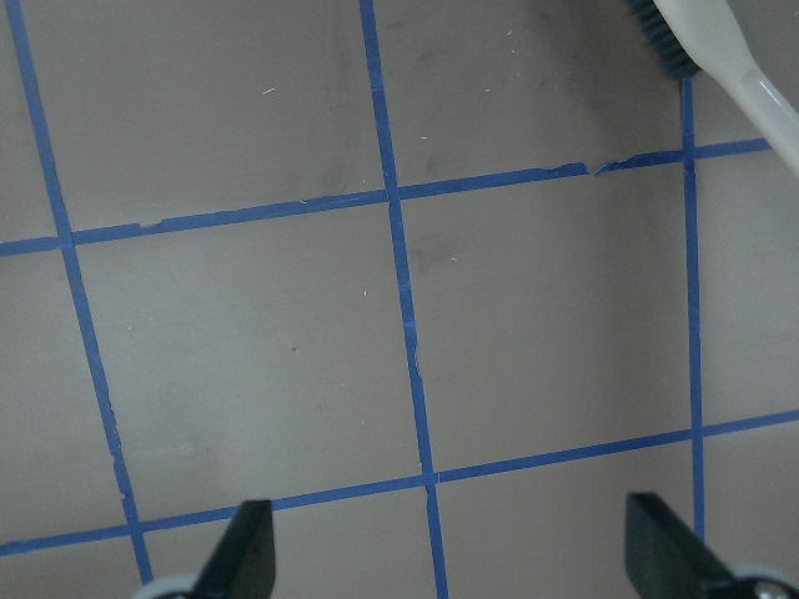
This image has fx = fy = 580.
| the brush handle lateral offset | right: 0.23 metres |
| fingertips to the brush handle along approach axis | 0.25 metres |
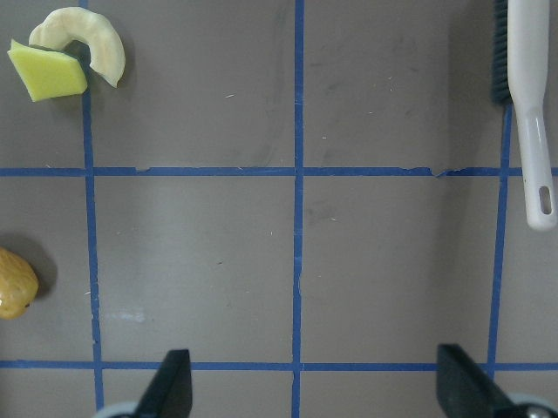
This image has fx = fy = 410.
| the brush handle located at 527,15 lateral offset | right: 0.23 metres |
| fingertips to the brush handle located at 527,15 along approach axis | 0.26 metres |
